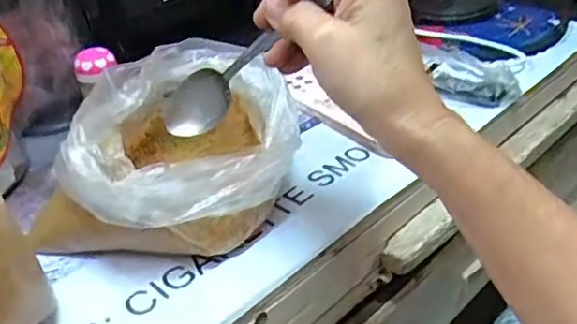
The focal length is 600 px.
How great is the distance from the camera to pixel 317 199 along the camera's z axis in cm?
44.8

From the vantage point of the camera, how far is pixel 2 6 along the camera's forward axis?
0.505m

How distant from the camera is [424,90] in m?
0.301

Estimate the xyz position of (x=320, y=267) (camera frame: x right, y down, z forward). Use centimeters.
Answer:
(2.2, 7.3, 41.8)

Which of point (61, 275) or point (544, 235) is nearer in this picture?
point (544, 235)

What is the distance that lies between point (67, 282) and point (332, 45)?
235mm

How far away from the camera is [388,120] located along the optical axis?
0.305m

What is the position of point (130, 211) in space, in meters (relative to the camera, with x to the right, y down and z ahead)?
(-0.093, 0.029, 0.356)

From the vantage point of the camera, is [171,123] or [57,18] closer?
[171,123]

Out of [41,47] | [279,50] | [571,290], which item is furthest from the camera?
[41,47]

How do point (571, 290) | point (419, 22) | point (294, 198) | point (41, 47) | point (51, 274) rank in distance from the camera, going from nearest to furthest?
point (571, 290) → point (51, 274) → point (294, 198) → point (41, 47) → point (419, 22)

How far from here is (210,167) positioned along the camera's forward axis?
37.6 centimetres

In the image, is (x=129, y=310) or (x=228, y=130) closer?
(x=129, y=310)

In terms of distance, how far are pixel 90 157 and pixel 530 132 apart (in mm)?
397

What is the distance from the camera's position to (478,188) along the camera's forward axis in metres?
0.304

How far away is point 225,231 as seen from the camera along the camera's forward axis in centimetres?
39.5

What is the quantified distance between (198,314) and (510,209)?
0.191 metres

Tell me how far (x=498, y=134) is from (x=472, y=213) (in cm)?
25.9

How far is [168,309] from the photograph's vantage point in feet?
1.220

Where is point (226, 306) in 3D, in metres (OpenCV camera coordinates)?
(-0.038, 0.088, 0.369)

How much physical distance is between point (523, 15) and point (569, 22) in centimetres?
5.1

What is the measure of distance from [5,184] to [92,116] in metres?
0.126

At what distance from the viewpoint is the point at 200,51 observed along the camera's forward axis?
1.494 ft
